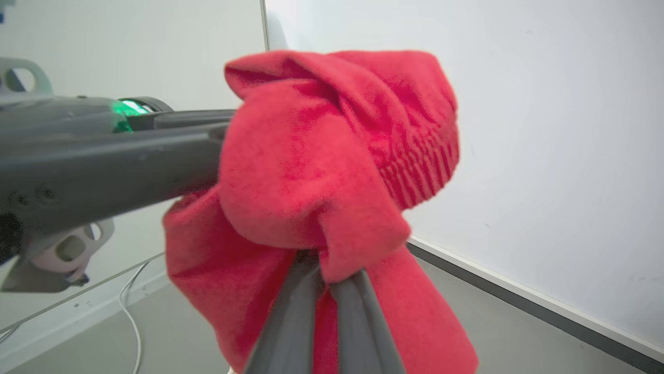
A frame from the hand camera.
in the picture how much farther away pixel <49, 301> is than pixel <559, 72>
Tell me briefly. The gap is 123 millimeters.
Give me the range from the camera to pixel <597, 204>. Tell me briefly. It's about 456 millimeters away.
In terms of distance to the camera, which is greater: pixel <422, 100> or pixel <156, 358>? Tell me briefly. I think pixel <156, 358>.
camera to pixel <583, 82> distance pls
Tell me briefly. About 407 millimeters.
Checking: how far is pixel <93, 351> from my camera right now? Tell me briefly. Close to 581 millimeters.
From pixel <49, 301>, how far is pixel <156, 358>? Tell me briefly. Approximately 278 millimeters.
